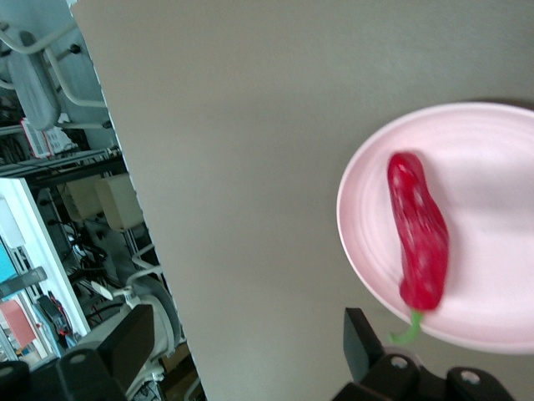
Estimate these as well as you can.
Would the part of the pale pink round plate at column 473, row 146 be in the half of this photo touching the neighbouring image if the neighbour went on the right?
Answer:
yes
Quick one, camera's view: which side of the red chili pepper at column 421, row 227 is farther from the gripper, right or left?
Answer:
right
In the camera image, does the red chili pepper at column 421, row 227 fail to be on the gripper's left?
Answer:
yes
